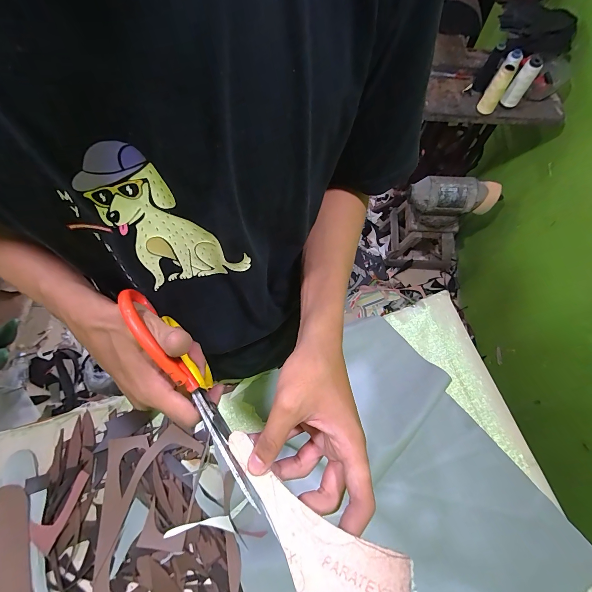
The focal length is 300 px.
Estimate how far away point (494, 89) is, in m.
0.774
